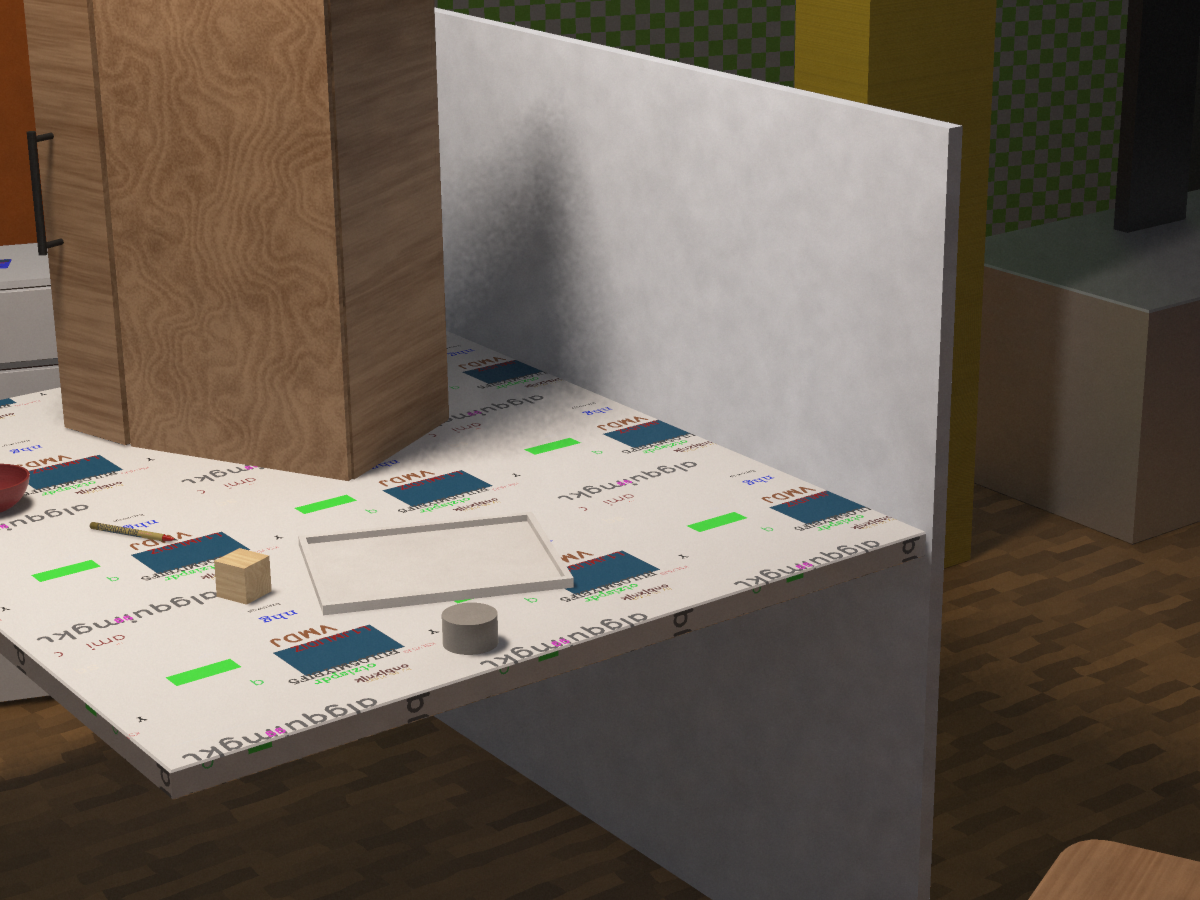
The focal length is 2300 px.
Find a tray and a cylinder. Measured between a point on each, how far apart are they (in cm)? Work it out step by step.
Tray: at (432, 563), depth ≈ 248.2 cm
Cylinder: at (470, 628), depth ≈ 225.9 cm
Gap across the image ≈ 7.5 cm
Depth gap = 248.2 - 225.9 = 22.3 cm
Total distance = √(gap across the image² + depth gap²) = √(7.5² + 22.3²) = 23.5 cm
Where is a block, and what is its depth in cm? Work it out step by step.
Position in the image: (242, 576)
Edge pixels: (215, 578), (270, 574)
Span in the image = √((270 - 215)² + (578 - 574)²) = 55 px
Real span ≈ 5.7 cm
Depth = focal length × real span / span in the image = 2300 × 5.7 / 55 = 238.4 cm
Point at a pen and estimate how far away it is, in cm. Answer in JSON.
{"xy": [130, 532], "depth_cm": 257.0}
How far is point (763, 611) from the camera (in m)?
2.83
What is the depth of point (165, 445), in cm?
283.2
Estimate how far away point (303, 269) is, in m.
2.66
